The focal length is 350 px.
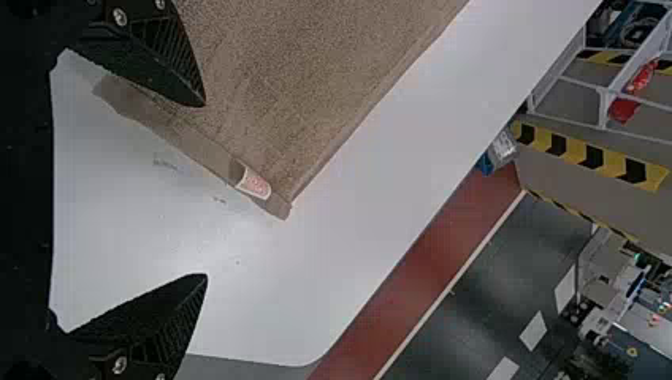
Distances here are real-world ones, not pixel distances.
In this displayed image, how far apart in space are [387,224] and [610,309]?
9.791 meters

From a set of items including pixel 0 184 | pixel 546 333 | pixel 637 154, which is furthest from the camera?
pixel 546 333

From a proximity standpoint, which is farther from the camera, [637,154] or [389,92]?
[637,154]

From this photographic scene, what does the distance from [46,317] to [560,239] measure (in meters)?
5.007

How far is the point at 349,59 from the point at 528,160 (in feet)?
7.850

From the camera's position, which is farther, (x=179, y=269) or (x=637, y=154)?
(x=637, y=154)

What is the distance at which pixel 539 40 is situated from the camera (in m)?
0.423

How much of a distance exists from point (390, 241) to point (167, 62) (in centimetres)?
33.6

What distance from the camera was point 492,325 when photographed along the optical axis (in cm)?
393.3

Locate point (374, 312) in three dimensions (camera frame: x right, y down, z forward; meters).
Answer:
(0.214, 0.789, 2.178)

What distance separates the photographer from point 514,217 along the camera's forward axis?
2.941 metres

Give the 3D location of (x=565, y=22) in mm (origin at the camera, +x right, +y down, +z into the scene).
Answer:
(289, -214, 440)

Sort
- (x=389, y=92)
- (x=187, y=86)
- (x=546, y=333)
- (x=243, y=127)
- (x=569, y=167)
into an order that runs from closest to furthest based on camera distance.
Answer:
(x=187, y=86) → (x=243, y=127) → (x=389, y=92) → (x=569, y=167) → (x=546, y=333)

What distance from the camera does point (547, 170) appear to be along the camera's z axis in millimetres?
2230

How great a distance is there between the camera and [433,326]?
112.20 inches

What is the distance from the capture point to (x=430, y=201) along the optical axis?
1.437 feet

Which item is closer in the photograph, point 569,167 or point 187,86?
point 187,86

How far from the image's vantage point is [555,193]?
2.444m

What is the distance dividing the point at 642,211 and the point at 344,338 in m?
1.848

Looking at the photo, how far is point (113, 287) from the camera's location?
9.51 inches

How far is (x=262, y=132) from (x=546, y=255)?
4675mm

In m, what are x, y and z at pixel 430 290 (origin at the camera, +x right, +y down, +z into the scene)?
(0.665, 0.762, 2.562)

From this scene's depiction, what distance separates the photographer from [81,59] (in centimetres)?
17.8
